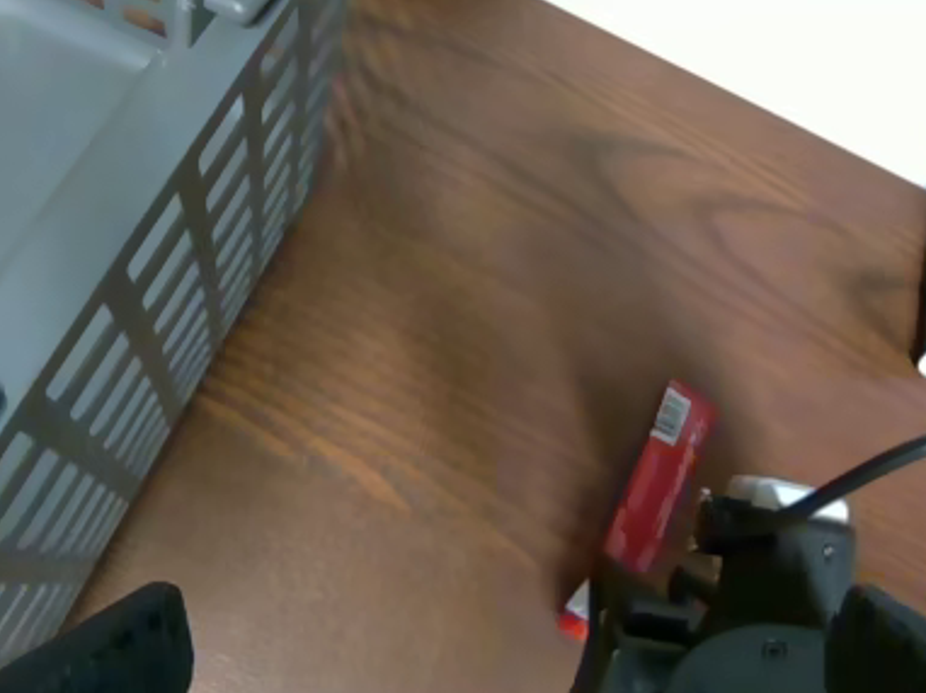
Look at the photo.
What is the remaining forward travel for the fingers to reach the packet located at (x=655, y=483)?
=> 11.2 inches from the fingertips.
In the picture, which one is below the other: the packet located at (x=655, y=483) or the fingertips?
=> The fingertips appear below the packet located at (x=655, y=483) in the picture.
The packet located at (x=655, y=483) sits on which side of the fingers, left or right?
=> I'm going with right.
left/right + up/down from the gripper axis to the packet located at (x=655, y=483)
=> Go 3.3 inches to the right and 7.2 inches down.
